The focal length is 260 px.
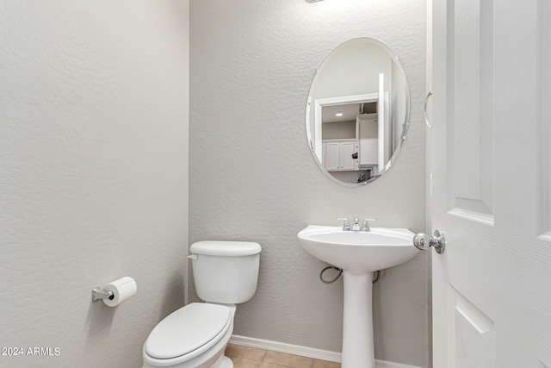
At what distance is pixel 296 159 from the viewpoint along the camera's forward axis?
166 centimetres

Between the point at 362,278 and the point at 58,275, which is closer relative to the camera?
the point at 58,275

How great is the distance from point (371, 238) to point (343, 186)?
35 cm

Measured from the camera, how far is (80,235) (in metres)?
1.11

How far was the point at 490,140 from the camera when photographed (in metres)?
0.47

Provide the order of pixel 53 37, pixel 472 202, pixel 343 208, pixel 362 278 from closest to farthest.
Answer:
pixel 472 202 < pixel 53 37 < pixel 362 278 < pixel 343 208

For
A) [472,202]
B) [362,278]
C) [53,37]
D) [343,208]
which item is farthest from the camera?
[343,208]

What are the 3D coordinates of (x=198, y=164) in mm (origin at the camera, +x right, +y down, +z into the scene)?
(-558, -143, 1857)

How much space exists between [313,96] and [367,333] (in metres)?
1.38

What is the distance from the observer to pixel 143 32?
1.44 metres

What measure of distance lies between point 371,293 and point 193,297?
1244 millimetres

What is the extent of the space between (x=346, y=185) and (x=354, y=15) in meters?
1.03

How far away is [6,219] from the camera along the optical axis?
2.87 feet

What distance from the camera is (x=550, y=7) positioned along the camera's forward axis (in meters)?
0.33

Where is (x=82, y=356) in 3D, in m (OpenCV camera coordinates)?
(-0.83, 0.74, 1.10)

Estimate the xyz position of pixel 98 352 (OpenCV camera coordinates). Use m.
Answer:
(-0.82, 0.77, 1.18)

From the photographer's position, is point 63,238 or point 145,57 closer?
point 63,238

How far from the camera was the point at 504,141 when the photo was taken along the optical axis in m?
0.42

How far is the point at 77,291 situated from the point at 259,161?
1.15 meters

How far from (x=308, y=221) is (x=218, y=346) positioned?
32.6 inches

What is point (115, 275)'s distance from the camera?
1275 mm

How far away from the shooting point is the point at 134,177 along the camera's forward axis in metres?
1.39

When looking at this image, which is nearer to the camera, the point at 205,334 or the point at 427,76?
the point at 205,334
